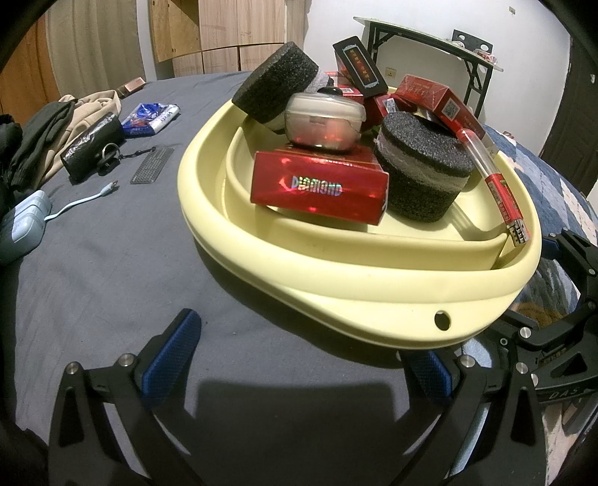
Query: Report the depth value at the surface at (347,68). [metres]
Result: 0.120 metres
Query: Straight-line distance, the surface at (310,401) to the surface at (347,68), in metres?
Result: 0.195 metres
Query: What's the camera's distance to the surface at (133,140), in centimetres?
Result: 18.8 centimetres
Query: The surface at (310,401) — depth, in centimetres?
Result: 7.9 centimetres
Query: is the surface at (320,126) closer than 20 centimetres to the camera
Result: yes
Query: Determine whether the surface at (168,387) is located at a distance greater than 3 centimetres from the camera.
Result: yes
